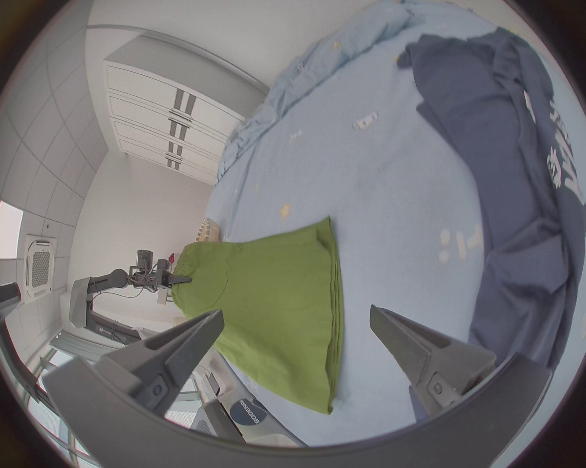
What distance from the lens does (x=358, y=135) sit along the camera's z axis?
0.238 meters

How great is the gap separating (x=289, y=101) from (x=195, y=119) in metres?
1.257

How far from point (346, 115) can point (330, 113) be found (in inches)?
2.65

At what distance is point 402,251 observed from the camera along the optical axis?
15.2 centimetres

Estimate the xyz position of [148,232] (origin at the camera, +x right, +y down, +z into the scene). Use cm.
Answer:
(-281.6, -5.9, 241.8)

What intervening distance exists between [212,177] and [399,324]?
265.6cm

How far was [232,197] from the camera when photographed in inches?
27.40

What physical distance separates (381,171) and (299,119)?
36.9 centimetres

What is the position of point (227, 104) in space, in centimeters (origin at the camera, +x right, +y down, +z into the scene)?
(-54.7, -108.7, 102.9)

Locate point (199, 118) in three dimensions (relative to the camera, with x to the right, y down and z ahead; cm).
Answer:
(-86.9, -108.0, 113.5)

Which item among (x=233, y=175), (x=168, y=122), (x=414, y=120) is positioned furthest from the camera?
(x=168, y=122)

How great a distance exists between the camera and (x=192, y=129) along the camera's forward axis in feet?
4.123

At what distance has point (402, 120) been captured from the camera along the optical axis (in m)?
0.177

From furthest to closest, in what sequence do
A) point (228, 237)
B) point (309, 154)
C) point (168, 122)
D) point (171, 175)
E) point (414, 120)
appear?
1. point (171, 175)
2. point (168, 122)
3. point (228, 237)
4. point (309, 154)
5. point (414, 120)

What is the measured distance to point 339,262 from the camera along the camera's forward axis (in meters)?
0.211

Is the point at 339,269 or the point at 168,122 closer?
the point at 339,269

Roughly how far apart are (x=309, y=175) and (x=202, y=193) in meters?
2.779

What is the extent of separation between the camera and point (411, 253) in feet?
0.473

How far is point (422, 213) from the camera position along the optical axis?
0.143 metres

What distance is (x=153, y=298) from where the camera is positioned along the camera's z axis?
2496 mm

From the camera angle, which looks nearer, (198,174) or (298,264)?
(298,264)

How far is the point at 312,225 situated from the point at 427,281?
18.3 cm

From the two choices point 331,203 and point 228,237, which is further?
point 228,237
